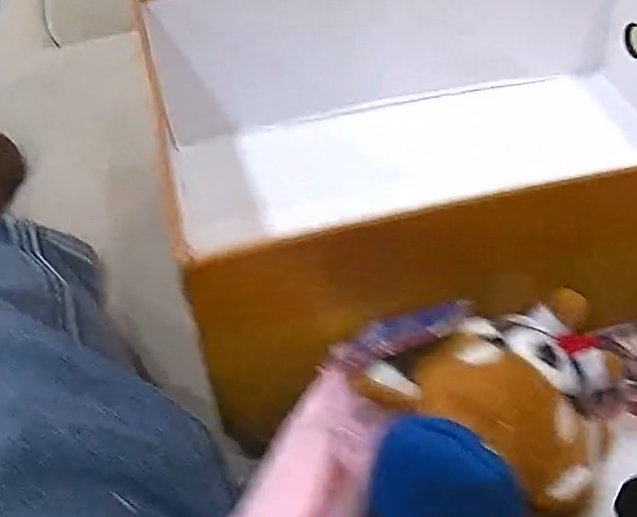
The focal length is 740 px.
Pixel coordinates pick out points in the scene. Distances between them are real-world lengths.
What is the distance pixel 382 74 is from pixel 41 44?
34.8cm

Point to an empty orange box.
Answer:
[514,236]

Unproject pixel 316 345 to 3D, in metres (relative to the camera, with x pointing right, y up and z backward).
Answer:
(-0.001, -0.035, -0.294)

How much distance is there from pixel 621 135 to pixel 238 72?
0.244m

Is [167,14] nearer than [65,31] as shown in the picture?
Yes

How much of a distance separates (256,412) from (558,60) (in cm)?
32.9

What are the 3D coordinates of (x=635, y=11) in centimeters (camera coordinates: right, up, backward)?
(20.8, 17.4, -45.0)

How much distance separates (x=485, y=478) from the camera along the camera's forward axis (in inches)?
7.68

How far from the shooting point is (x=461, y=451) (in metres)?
0.198

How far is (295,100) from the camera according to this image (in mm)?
460

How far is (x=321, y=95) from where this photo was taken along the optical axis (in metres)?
0.463

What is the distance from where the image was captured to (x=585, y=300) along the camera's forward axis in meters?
0.315

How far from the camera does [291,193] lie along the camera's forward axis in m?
0.426

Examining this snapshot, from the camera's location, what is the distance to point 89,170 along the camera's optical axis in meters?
0.497

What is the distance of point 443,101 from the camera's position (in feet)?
1.559

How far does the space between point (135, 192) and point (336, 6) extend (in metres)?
0.174
